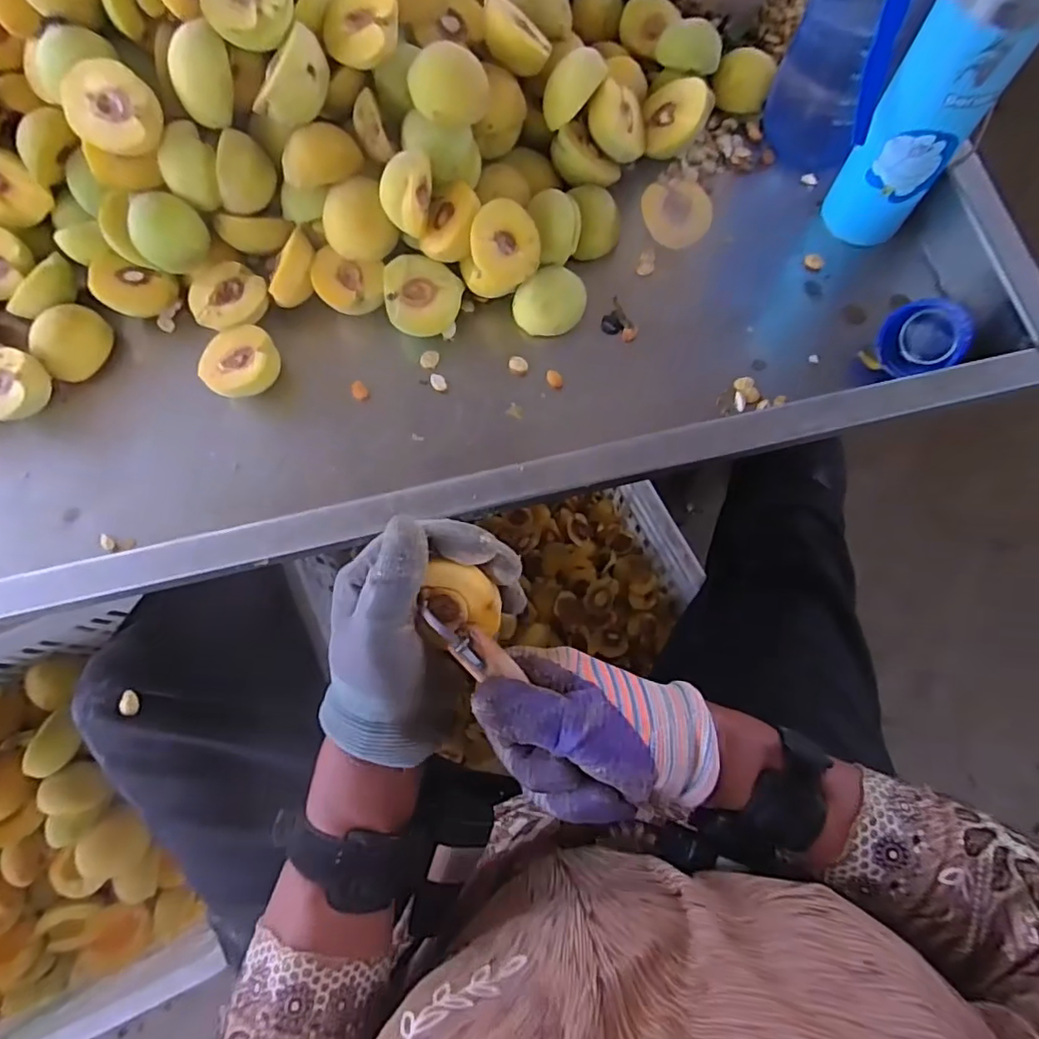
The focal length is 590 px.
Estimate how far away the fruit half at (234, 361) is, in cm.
47.9
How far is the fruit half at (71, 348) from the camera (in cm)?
49.4
